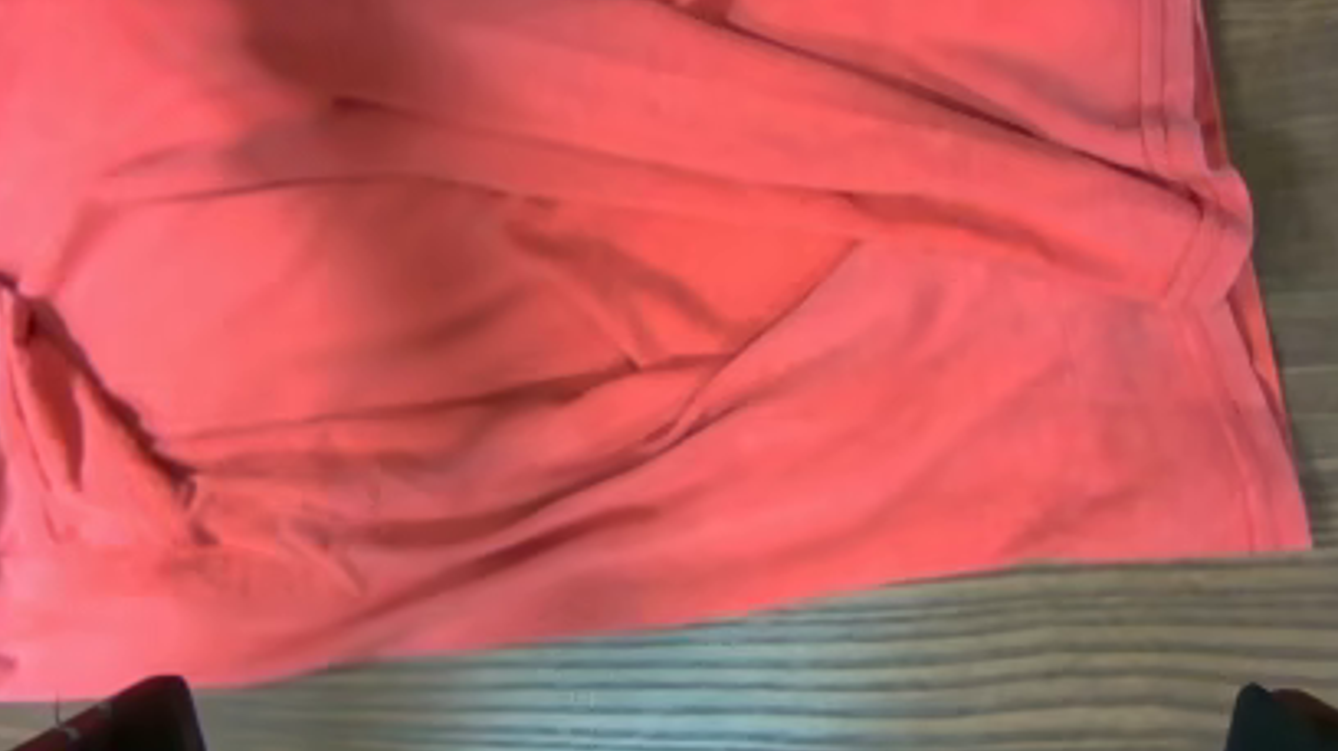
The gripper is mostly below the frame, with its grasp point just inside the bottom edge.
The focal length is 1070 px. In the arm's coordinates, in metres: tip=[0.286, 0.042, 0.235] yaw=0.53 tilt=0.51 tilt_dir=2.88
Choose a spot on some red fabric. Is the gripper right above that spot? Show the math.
Red fabric: at (444, 303)
Where the gripper would land: (1037, 409)
Offset right in the picture ≈ -0.223 m
Offset up in the picture ≈ 0.027 m
Picture right, in the arm's axes = (cos(yaw), sin(yaw)) = (cos(0.53), sin(0.53)) = (0.863, 0.506)
Picture up, in the arm's axes = (-sin(yaw), cos(yaw)) = (-0.506, 0.863)
Move = offset right * picture right + offset up * picture up = -0.223 * (0.863, 0.506) + 0.027 * (-0.506, 0.863) = (-0.206, -0.090) m
Target = tip + move = (0.286, 0.042) + (-0.206, -0.090) = (0.080, -0.048) m
Distance to move = sqrt((-0.206)^2 + (-0.090)^2) = 0.225 m
Lined up (within 0.02 m)? 0.225 >= 0.02, so no
